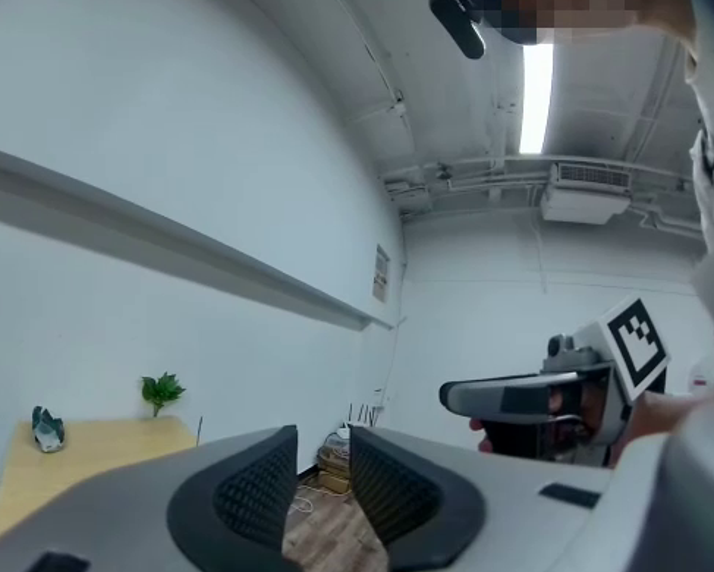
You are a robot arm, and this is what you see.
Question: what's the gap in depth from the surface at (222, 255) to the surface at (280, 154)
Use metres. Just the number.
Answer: 0.18

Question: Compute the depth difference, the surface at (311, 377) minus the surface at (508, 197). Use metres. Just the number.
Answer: -1.35

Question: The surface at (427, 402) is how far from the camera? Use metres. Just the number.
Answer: 2.53

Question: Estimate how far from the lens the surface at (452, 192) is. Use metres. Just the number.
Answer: 2.89

